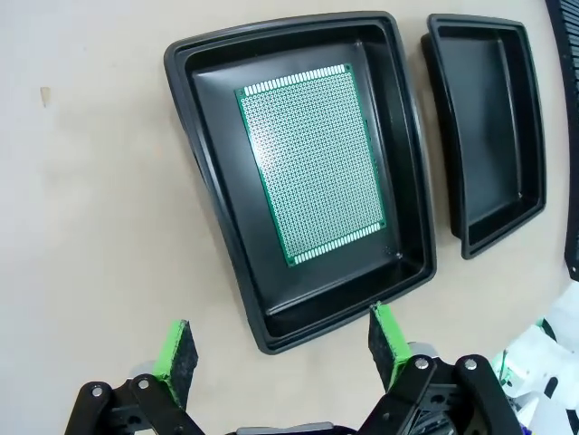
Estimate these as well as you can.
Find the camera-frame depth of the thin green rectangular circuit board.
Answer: 19.8 cm.
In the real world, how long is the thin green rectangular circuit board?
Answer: 11.8 cm.
